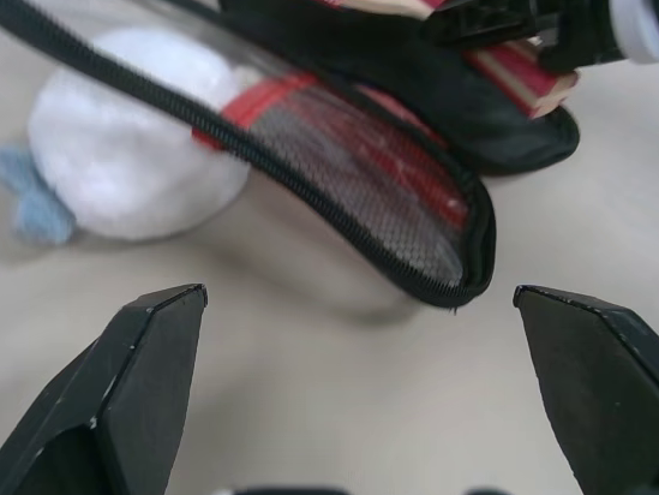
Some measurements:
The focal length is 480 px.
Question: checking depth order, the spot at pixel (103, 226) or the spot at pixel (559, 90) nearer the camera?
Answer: spot at pixel (103, 226)

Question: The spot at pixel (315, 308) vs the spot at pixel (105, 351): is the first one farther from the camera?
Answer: yes

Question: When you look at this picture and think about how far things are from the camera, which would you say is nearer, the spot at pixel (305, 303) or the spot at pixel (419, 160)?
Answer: spot at pixel (305, 303)

